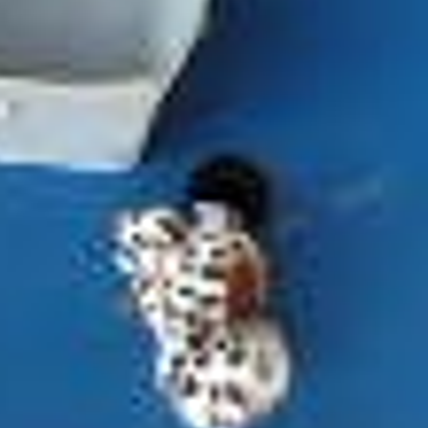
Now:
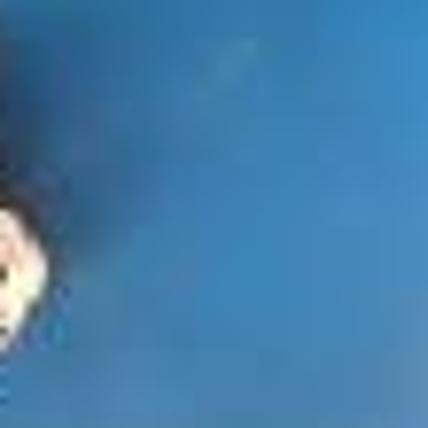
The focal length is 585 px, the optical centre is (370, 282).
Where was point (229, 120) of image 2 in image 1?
[424, 301]
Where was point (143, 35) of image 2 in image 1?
[381, 221]
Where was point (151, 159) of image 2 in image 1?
[365, 316]
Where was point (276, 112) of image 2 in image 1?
out of view
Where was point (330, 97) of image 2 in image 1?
out of view
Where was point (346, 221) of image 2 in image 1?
out of view
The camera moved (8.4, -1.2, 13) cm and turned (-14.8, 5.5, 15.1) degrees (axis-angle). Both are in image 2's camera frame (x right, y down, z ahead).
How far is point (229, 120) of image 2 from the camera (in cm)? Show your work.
Same point in image 1: (424, 301)
Lens distortion: too large to triangulate
Estimated depth: about 40.7 cm
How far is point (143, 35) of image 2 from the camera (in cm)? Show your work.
Same point in image 1: (381, 221)
Lens distortion: too large to triangulate
Estimated depth: about 37.4 cm
